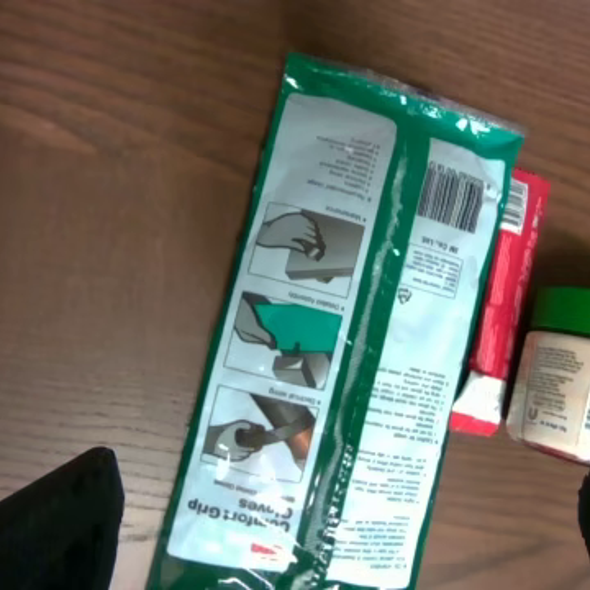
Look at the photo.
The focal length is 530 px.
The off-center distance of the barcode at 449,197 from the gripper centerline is 5.0 cm right.
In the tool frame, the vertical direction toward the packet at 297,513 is down.
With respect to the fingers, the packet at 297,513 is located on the left.
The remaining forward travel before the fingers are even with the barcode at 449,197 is 21.3 cm.
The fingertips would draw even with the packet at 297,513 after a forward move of 11.9 cm.
